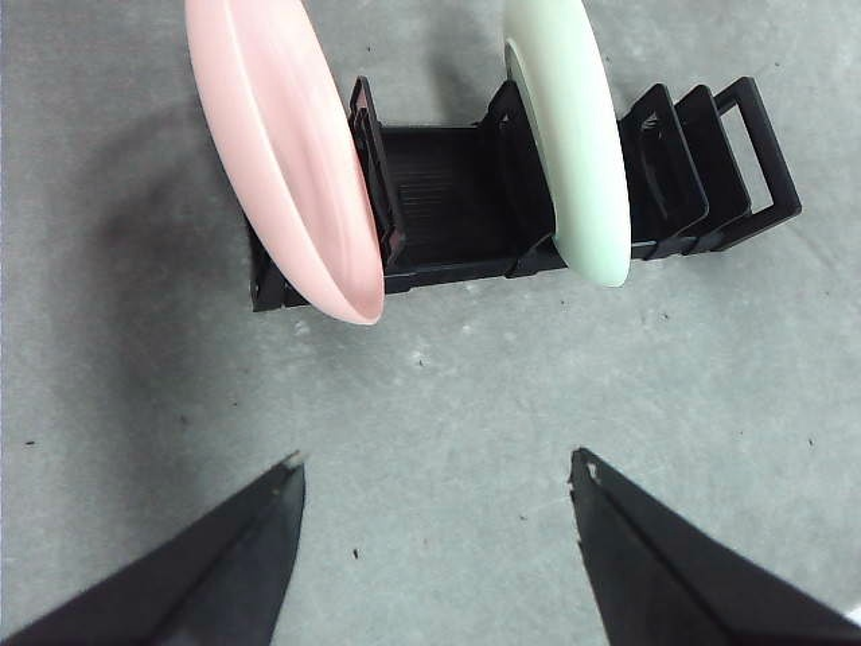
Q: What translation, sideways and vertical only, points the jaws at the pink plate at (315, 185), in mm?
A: left by 75, up by 22
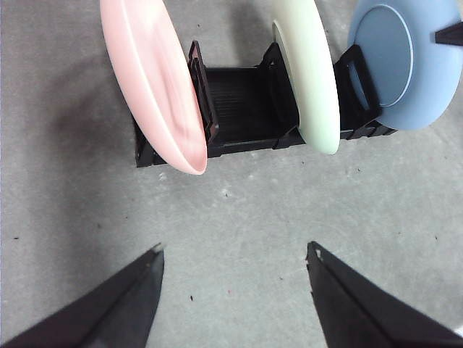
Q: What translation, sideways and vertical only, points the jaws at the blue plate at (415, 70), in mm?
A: right by 197, up by 51
